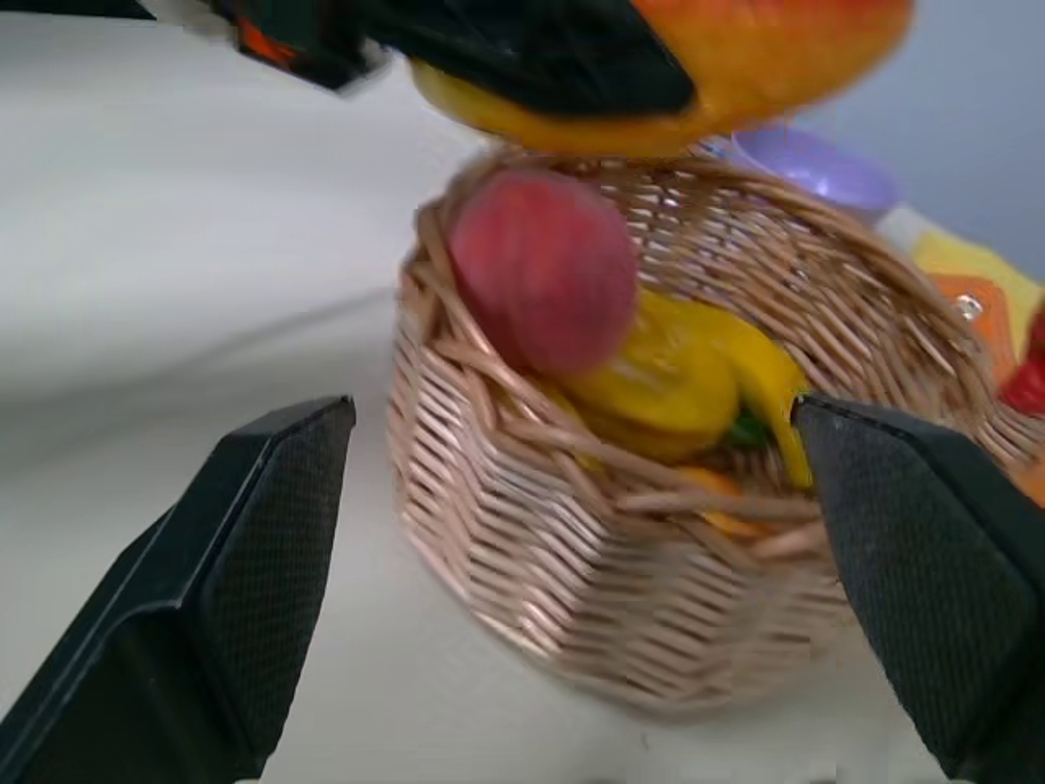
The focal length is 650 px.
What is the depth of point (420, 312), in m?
0.174
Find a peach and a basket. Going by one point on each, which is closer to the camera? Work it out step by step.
Peach: at (546, 265), depth ≈ 18.9 cm
Basket: at (596, 570), depth ≈ 16.4 cm
Compare the depths: 16.4 < 18.9
Closer: basket
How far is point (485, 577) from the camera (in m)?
0.196
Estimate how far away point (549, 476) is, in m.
0.154
